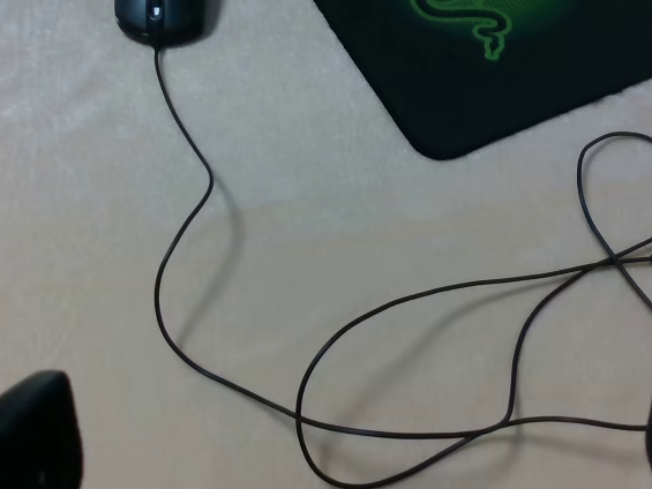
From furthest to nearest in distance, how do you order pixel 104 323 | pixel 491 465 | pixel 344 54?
1. pixel 344 54
2. pixel 104 323
3. pixel 491 465

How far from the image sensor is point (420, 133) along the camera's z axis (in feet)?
1.398

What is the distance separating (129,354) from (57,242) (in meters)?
0.081

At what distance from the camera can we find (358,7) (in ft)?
1.577

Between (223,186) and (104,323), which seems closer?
(104,323)

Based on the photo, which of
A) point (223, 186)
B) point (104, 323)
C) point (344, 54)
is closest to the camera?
point (104, 323)

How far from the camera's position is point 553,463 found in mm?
330

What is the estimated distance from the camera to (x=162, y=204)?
1.313 ft

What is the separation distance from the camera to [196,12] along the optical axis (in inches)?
18.19

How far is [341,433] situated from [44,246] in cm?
19.0

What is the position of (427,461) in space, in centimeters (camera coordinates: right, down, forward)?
(4.7, 10.1, 32.9)

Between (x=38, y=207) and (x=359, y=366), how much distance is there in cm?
20.2

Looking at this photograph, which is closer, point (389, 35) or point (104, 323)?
point (104, 323)

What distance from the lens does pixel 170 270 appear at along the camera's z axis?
0.379 meters

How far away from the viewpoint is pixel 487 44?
0.462 meters

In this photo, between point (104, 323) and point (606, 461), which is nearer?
point (606, 461)

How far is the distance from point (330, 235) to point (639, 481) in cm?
19.2

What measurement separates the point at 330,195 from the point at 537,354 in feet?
0.465

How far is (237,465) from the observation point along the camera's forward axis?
328mm

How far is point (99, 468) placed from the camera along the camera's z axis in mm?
327

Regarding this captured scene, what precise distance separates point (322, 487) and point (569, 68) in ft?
0.994

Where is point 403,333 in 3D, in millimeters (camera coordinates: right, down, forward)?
(40, 46, 361)

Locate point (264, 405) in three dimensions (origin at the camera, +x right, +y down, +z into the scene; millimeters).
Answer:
(-30, 78, 342)
